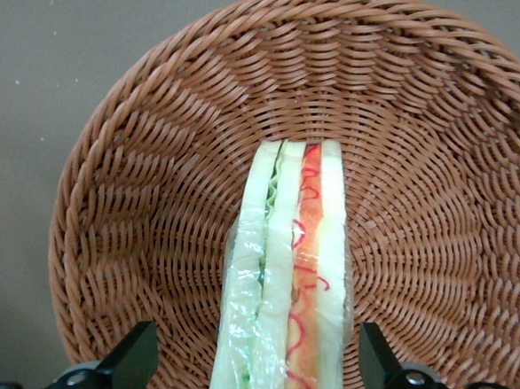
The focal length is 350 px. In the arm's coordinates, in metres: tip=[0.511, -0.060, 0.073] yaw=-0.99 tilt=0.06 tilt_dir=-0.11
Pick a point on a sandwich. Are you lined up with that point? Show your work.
Sandwich: at (284, 292)
Going straight down, the gripper lands at: (260, 327)
Error right in the picture ≈ 0.011 m
Error up in the picture ≈ 0.024 m
Picture right, in the arm's axes = (cos(yaw), sin(yaw)) = (cos(-0.99), sin(-0.99)) = (0.549, -0.836)
Picture up, in the arm's axes = (-sin(yaw), cos(yaw)) = (0.836, 0.549)
Move = error right × picture right + error up × picture up = 0.011 × (0.549, -0.836) + 0.024 × (0.836, 0.549) = (0.026, 0.004) m
Target = tip + move = (0.511, -0.060) + (0.026, 0.004) = (0.537, -0.056) m
Length of the move = √(0.026² + 0.004²) = 0.026 m
Lined up (within 0.02 m)? 0.026 ≥ 0.02, so no
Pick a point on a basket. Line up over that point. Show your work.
Basket: at (426, 133)
Going straight down, the gripper lands at: (260, 327)
Error right in the picture ≈ 0.103 m
Error up in the picture ≈ 0.097 m
Picture right, in the arm's axes = (cos(yaw), sin(yaw)) = (cos(-0.99), sin(-0.99)) = (0.549, -0.836)
Picture up, in the arm's axes = (-sin(yaw), cos(yaw)) = (0.836, 0.549)
Move = error right × picture right + error up × picture up = 0.103 × (0.549, -0.836) + 0.097 × (0.836, 0.549) = (0.138, -0.033) m
Target = tip + move = (0.511, -0.060) + (0.138, -0.033) = (0.649, -0.093) m
Length of the move = √(0.138² + (-0.033)²) = 0.142 m
Lined up to begin with (within 0.02 m)? 0.142 ≥ 0.02, so no
